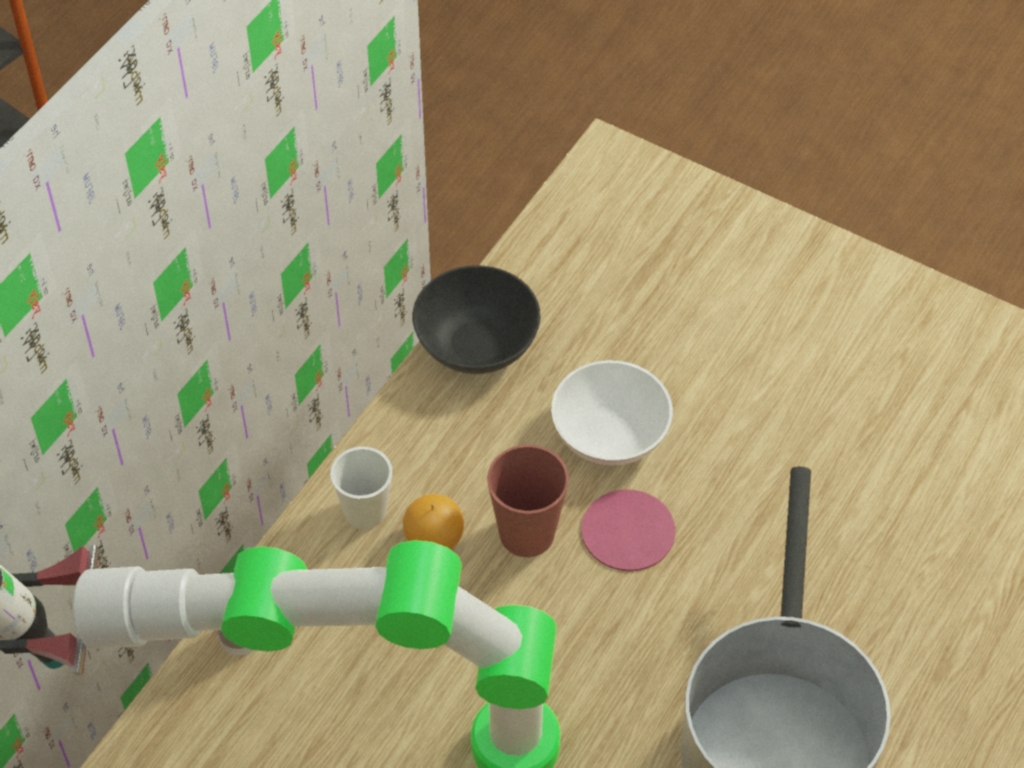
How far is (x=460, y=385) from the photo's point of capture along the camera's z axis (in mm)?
2444

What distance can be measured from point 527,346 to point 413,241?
0.70m

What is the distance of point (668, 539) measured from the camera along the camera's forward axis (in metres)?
2.32

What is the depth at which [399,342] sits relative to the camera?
320.2 centimetres

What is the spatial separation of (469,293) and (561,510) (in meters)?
0.35

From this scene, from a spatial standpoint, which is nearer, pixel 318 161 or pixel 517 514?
pixel 517 514

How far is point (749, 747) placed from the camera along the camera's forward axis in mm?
2176

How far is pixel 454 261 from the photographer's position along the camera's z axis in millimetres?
3504

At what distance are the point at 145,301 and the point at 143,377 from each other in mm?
118

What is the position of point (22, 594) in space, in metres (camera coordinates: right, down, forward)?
(-0.471, 0.203, 2.045)

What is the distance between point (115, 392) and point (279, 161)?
0.35 meters

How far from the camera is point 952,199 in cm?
358.4

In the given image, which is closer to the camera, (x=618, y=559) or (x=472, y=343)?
(x=618, y=559)

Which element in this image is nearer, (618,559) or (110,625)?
(110,625)

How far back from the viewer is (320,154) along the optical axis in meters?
2.68

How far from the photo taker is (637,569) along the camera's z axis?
2.30 meters

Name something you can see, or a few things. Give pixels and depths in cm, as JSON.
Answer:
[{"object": "cup", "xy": [362, 485], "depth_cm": 234.2}, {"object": "coaster", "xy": [628, 530], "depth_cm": 232.7}]

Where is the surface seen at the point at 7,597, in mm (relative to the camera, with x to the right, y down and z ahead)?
(-479, 203, 2015)
